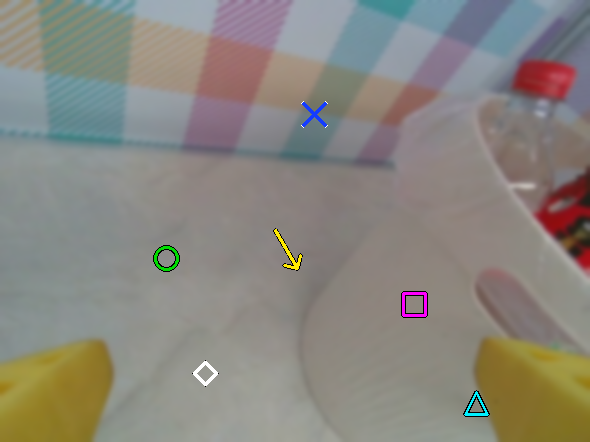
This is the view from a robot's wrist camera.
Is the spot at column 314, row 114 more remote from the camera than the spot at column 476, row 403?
Yes.

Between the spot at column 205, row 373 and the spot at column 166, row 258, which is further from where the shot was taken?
The spot at column 166, row 258 is the more distant one.

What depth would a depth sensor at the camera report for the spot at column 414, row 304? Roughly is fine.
Roughly 10 inches from the viewpoint.

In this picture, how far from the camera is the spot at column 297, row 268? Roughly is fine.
19 inches or so.

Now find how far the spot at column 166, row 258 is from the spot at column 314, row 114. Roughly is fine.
14 inches or so.

